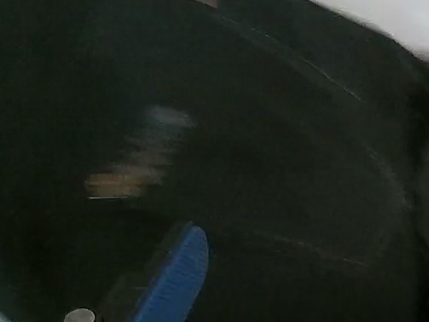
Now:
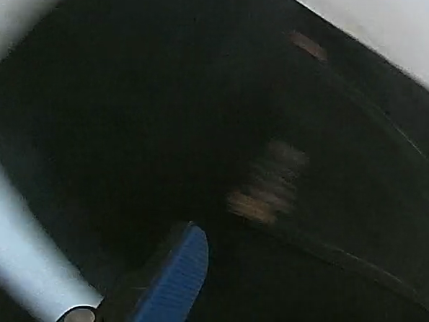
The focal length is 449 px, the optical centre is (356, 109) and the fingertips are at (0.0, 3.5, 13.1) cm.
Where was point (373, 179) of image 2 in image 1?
[287, 133]
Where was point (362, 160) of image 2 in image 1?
[272, 113]
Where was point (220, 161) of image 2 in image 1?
[87, 140]
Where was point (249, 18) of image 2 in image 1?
out of view
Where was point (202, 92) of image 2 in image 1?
[65, 66]
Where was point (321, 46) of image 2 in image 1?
out of view
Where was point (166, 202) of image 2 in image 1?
[22, 195]
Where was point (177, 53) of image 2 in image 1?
[36, 28]
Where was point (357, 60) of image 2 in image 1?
[266, 3]
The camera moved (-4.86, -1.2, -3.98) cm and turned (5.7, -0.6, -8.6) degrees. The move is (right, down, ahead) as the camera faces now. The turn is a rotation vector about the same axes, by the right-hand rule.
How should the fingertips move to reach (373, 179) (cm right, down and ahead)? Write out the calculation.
Same point in image 1: (287, 133)
Lens distortion: small
Corrected for the turn = (287, 133) rotated by (-5.7, 0.6, 8.6) degrees = (285, 168)
Shift in x = 285 − 373 = -88 px
Pixels from centre = 285 − 356 = -71 px
Depth = (focal length × move right − pixels from centre × move ahead) / shift = (449 × (-4.86) − (-71) × (-3.98)) / (-88) = (-2182.14 − 282.58) / (-88) = -2464.72 / (-88) = 28.0 cm
Right of the camera = (x − centre x) × depth / focal length = (373 − 356) × 28.0 / 449 = 1.1 cm
Down from the camera = (y − centre y) × depth / focal length = (179 − 109) × 28.0 / 449 = 4.4 cm
From the fingertips = (right, down, depth) − fingertips = (1.1, 4.4, 28.0) − (0.0, 3.5, 13.1) = (1.1, 0.9, 14.9) cm
Between the fingers? no
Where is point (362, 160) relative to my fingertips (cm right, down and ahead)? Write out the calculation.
Same point in image 1: (272, 113)
Lens distortion: small
Corrected for the turn = (272, 113) rotated by (-5.7, 0.6, 8.6) degrees = (273, 145)
Shift in x = 273 − 362 = -89 px
Pixels from centre = 273 − 356 = -83 px
Depth = (focal length × move right − pixels from centre × move ahead) / shift = (449 × (-4.86) − (-83) × (-3.98)) / (-89) = (-2182.14 − 330.34) / (-89) = -2512.48 / (-89) = 28.2 cm
Right of the camera = (x − centre x) × depth / focal length = (362 − 356) × 28.2 / 449 = 0.4 cm
Down from the camera = (y − centre y) × depth / focal length = (160 − 109) × 28.2 / 449 = 3.2 cm
From the fingertips = (right, down, depth) − fingertips = (0.4, 3.2, 28.2) − (0.0, 3.5, 13.1) = (0.4, -0.3, 15.1) cm
Between the fingers? no
